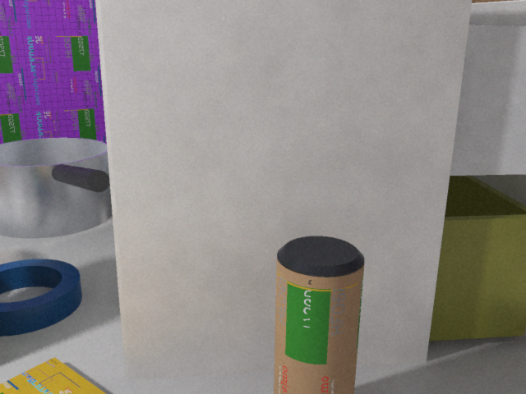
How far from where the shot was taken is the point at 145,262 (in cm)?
38.5

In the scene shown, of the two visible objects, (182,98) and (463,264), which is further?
(463,264)

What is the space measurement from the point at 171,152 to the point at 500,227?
26.7cm

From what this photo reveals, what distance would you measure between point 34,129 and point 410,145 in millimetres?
983

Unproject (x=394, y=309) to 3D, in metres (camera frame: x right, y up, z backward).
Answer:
(0.104, -0.089, -0.422)

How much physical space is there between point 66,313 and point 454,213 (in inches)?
15.88

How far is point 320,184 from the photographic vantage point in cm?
38.2

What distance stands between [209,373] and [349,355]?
0.141 m

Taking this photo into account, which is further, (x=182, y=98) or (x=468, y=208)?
(x=468, y=208)

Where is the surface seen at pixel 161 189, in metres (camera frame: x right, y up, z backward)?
(-0.070, 0.005, -0.370)

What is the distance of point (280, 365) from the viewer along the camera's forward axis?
0.335 m

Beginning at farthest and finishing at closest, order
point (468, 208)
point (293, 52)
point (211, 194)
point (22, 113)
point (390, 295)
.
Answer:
point (22, 113)
point (468, 208)
point (390, 295)
point (211, 194)
point (293, 52)

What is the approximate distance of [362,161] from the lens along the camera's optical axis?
1.249 ft

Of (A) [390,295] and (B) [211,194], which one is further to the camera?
(A) [390,295]

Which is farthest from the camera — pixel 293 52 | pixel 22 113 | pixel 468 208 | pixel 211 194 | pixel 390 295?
pixel 22 113

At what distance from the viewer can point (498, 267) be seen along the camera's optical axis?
1.443 feet

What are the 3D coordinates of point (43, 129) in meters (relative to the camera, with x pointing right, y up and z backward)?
(-0.476, 0.147, -1.164)

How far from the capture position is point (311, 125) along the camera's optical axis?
0.368 meters

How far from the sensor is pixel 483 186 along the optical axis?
0.509m

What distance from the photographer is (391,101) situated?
36.9 cm

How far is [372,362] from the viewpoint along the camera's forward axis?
1.429ft

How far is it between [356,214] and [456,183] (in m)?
0.219

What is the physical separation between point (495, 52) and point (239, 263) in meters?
0.239
